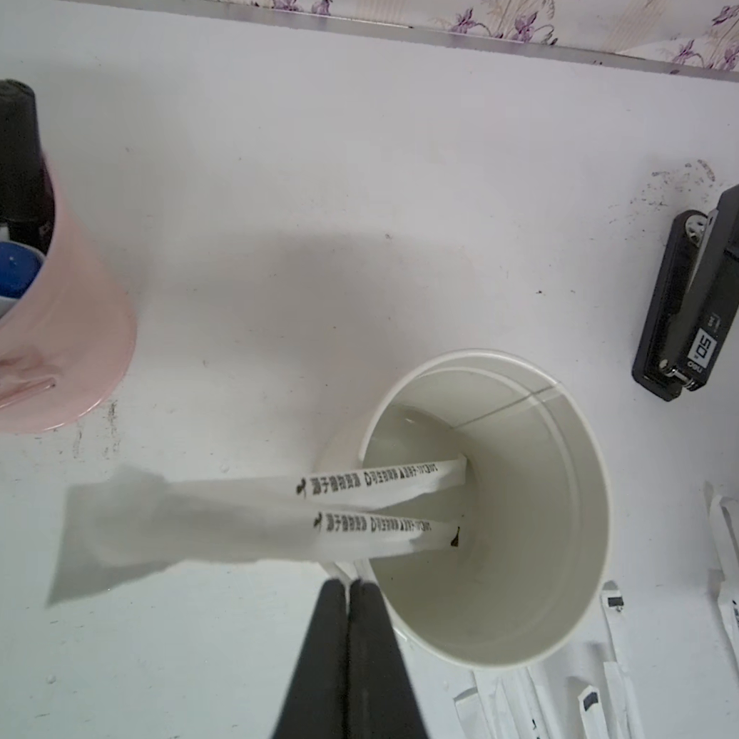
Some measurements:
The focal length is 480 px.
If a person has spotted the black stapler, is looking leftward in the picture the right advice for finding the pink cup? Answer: yes
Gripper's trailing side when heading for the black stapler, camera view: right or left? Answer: left
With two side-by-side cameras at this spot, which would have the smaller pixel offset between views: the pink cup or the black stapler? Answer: the black stapler
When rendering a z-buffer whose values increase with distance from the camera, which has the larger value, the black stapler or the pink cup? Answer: the black stapler
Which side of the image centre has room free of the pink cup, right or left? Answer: right
